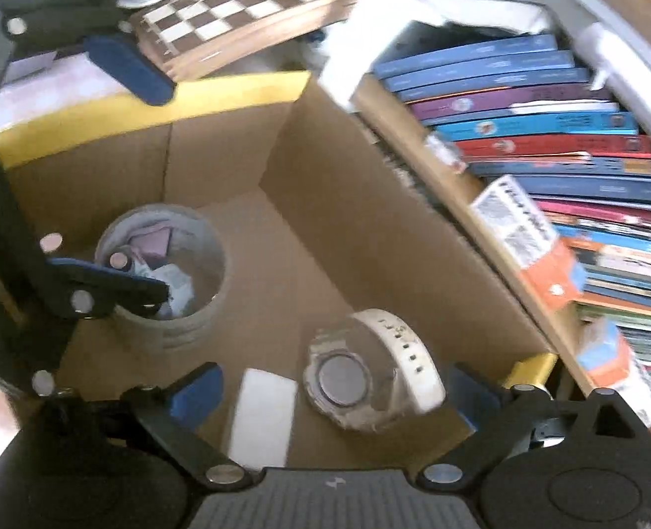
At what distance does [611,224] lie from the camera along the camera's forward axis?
300mm

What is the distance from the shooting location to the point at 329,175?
0.807 feet

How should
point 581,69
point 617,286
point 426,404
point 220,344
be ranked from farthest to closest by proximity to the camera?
point 617,286 → point 581,69 → point 220,344 → point 426,404

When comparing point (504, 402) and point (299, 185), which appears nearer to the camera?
point (504, 402)

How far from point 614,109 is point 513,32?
0.13m

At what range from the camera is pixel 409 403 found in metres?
0.17

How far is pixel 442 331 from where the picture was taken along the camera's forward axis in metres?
0.22

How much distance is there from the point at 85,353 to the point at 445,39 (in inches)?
18.88

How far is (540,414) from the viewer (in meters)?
0.07

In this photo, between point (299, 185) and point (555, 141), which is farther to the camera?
point (555, 141)

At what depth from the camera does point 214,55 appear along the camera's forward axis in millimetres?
336

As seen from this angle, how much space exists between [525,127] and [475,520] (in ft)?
1.30

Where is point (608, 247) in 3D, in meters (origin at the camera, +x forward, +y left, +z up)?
(0.312, -0.301, 0.022)

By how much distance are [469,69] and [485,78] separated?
0.02 meters

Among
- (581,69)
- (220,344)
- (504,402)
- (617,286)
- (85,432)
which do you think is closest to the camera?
(85,432)

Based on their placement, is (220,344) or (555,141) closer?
(220,344)

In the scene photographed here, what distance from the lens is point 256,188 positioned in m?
0.31

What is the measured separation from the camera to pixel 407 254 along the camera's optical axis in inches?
8.75

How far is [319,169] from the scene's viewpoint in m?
0.25

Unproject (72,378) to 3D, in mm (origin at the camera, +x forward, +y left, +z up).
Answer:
(180, 155, -68)

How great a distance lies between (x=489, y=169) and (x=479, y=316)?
0.25 metres

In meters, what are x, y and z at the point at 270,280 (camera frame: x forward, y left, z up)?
(0.270, 0.040, -0.012)

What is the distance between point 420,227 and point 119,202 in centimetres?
18.8
